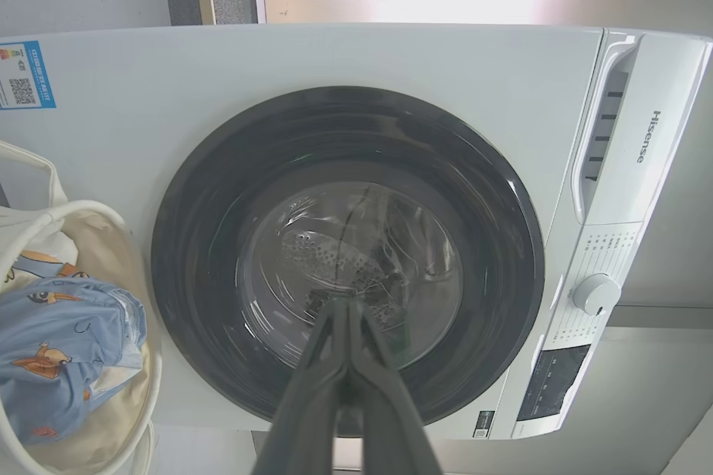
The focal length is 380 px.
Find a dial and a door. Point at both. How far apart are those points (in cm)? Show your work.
Dial: at (595, 293), depth ≈ 49.0 cm
Door: at (480, 193), depth ≈ 42.5 cm
Difference across the image ≈ 21.0 cm
Depth difference = 49.0 - 42.5 = 6.5 cm
Straight-line distance = √(difference across the image² + depth difference²) = √(21.0² + 6.5²) = 22.0 cm
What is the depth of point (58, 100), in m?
0.421
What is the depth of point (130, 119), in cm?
42.6
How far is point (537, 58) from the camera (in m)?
0.370
